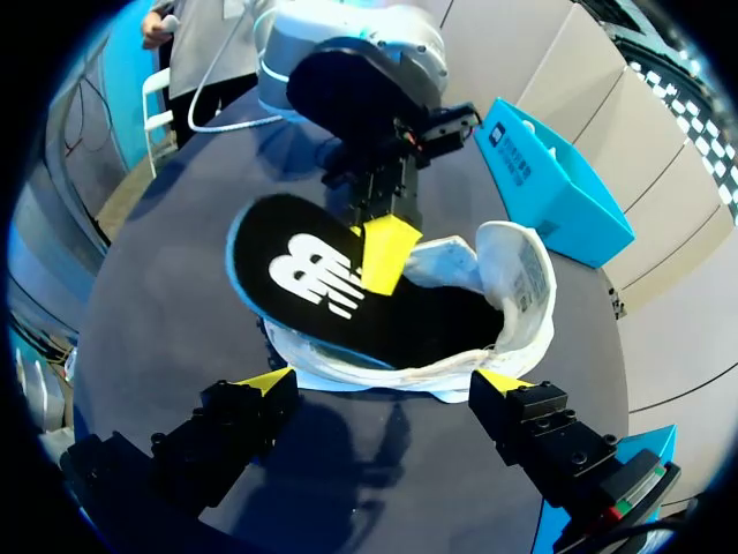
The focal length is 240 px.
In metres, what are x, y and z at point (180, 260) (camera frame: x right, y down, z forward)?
(-0.239, -0.027, 0.207)

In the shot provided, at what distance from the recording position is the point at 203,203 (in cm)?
24.8

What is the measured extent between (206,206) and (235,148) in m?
0.145

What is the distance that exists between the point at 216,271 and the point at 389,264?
8.06 inches

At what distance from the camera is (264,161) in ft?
1.014

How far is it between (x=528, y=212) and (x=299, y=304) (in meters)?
0.386

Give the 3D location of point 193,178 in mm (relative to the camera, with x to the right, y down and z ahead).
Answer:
(-300, -164, 263)

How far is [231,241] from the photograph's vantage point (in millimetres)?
75

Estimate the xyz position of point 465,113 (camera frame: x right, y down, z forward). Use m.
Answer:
(0.044, -0.094, 0.105)

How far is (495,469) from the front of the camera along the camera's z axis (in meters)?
0.188

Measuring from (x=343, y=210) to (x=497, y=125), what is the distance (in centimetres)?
43.3

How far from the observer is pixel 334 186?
7.59 inches

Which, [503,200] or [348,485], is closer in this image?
[348,485]

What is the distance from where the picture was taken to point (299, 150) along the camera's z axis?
0.336m

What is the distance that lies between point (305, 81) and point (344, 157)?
0.070 m

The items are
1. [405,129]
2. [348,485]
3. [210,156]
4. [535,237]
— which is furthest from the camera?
[210,156]

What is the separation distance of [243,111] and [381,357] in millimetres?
593

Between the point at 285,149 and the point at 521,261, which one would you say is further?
the point at 285,149

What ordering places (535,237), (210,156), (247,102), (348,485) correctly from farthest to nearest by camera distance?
1. (247,102)
2. (210,156)
3. (348,485)
4. (535,237)

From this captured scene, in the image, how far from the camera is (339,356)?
0.433 feet

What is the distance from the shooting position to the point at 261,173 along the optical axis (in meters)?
0.294

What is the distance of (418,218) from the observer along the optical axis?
0.130 m

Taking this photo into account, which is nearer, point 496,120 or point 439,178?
point 439,178
